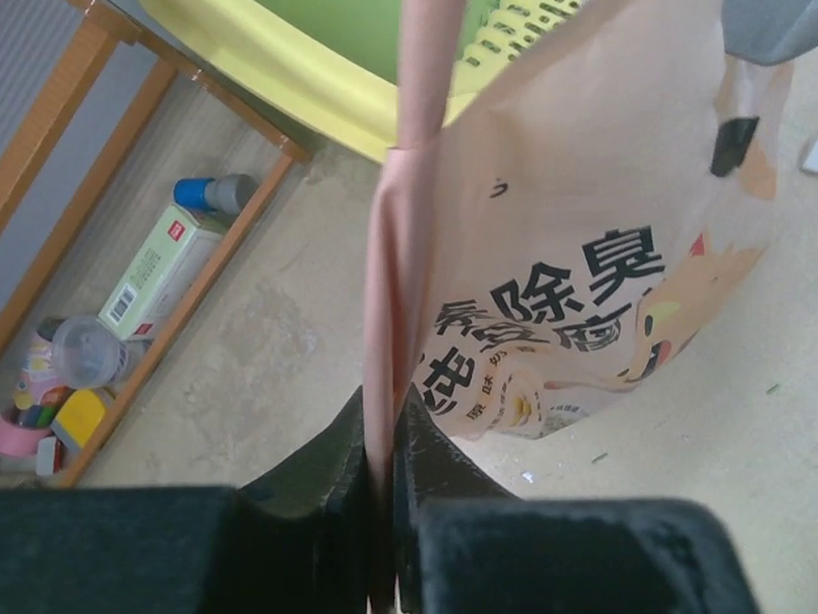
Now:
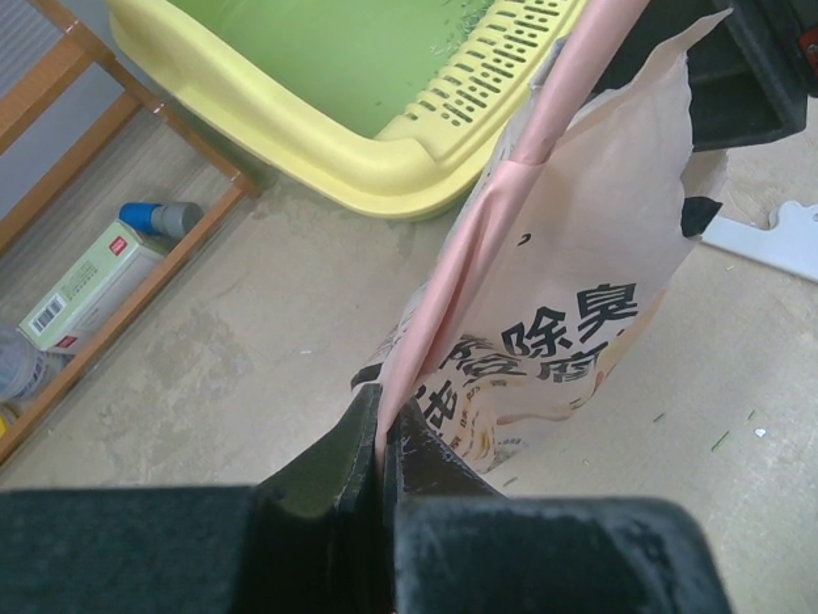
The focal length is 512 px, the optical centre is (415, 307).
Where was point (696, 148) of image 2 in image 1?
moved
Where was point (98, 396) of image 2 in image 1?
[181, 375]
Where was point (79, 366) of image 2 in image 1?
[160, 348]
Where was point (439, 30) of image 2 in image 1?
out of view
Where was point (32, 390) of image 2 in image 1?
[121, 373]
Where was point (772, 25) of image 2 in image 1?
out of view
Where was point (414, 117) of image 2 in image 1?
[476, 62]
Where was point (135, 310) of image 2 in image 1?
[202, 292]
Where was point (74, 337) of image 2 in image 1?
[149, 324]
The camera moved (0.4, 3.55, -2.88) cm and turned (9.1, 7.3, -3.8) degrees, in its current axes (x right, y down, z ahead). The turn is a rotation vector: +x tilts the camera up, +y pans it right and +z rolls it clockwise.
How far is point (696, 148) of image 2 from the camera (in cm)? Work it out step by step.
Match in image 1: it moved, so can't triangulate
Estimated depth ~ 15.5 cm
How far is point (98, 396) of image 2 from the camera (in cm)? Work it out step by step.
Match in image 1: (181, 375)
Lens distortion: small
With the camera's turn undone = (181, 375) rotated by (-9.1, -7.3, 3.8) degrees = (79, 449)
Disparity in y = 449 - 396 = 53 px
Pixels from centre = 449 - 307 = 142 px
Depth = (focal length * move down - pixels from centre * move ahead) / disparity = (512 * 3.55 - 142 * (-2.88)) / 53 = (1817.6 - (-408.96)) / 53 = 2226.56 / 53 = 42.0 cm
